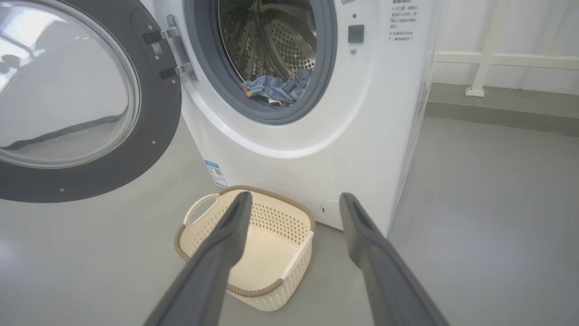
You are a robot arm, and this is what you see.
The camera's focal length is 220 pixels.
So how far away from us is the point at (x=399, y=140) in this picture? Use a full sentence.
The point at (x=399, y=140) sits 35.0 centimetres from the camera.

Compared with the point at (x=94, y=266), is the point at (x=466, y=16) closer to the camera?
nope

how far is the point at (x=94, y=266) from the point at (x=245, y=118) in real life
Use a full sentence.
The vector from the point at (x=245, y=118) to the point at (x=94, y=266) has a length of 62.0 centimetres.

